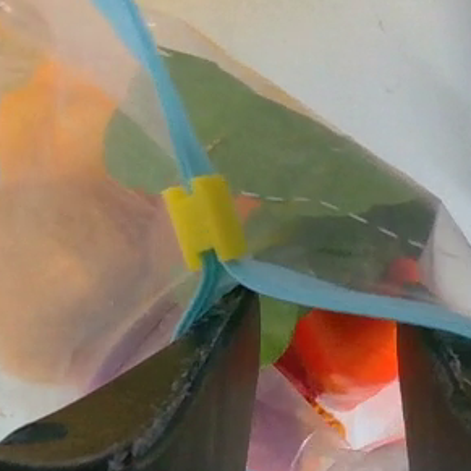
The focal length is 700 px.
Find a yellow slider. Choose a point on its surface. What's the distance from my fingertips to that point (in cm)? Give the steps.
Where the fingertips would meet: pixel (322, 297), depth: about 14.9 cm
Yellow slider: pixel (201, 224), depth: about 12.0 cm
Ahead = object depth - fingertip depth = 12.0 - 14.9 = -2.9 cm
Right of the fingertips: about -2.1 cm
Down from the fingertips: about -1.6 cm
Distance = sqrt(ahead^2 + right^2 + down^2) = sqrt((-2.9)^2 + (-2.1)^2 + (-1.6)^2) = 3.9 cm
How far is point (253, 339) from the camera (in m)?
0.144
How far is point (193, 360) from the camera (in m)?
0.098
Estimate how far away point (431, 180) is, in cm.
40.6
